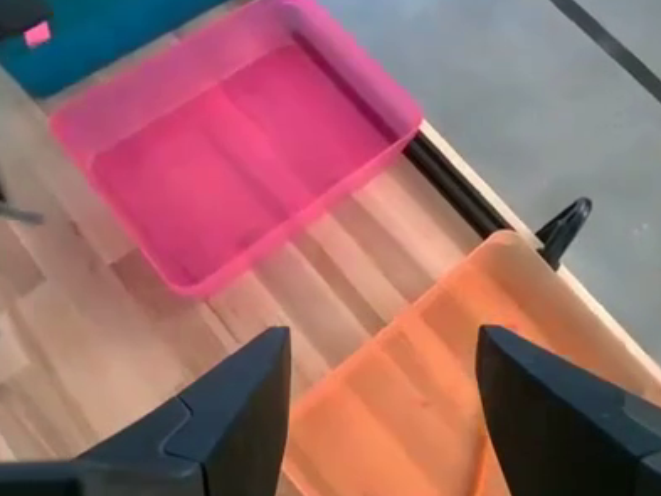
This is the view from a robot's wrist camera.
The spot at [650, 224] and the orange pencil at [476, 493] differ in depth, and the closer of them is the orange pencil at [476, 493].
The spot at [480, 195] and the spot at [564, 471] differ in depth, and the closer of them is the spot at [564, 471].
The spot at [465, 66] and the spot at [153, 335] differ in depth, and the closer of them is the spot at [153, 335].
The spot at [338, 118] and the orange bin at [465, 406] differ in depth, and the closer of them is the orange bin at [465, 406].
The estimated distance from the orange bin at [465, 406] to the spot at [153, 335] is 26.2 cm.
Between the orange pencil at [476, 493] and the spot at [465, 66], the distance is 146.4 cm.
